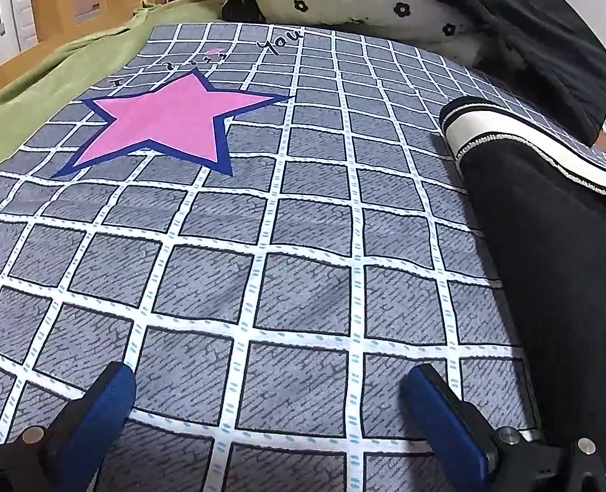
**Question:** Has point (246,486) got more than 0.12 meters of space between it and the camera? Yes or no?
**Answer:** No.

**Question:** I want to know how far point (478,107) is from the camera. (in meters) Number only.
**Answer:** 0.199

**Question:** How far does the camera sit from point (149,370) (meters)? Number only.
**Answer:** 0.097

